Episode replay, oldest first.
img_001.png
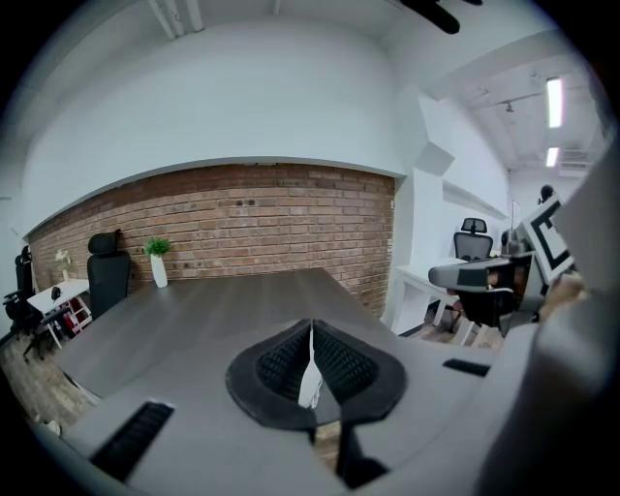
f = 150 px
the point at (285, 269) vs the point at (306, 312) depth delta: 0.417 m
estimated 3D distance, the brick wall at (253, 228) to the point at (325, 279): 0.526 m
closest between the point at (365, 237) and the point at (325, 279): the point at (325, 279)
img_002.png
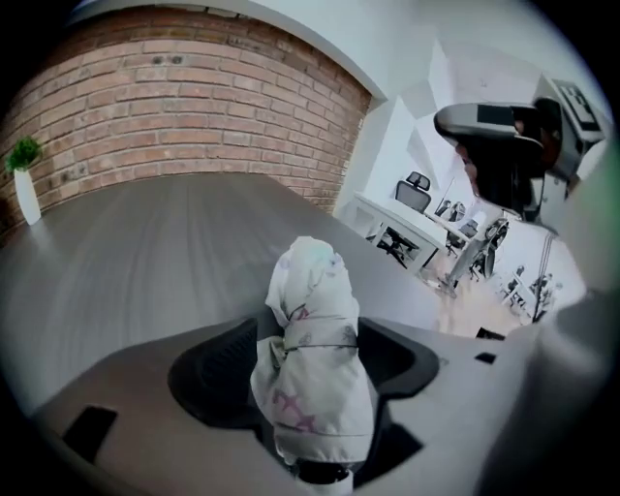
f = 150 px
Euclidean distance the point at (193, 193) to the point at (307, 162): 0.648 m
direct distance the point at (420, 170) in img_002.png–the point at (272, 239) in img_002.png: 2.890 m
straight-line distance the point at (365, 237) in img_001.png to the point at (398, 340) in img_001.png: 0.810 m
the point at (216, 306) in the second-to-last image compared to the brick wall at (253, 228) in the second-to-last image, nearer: the point at (216, 306) in the second-to-last image
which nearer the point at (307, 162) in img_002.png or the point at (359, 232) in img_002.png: the point at (307, 162) in img_002.png
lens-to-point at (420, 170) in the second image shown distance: 1.936 m
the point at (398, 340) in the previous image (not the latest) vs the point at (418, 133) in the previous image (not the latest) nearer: the point at (398, 340) in the previous image (not the latest)
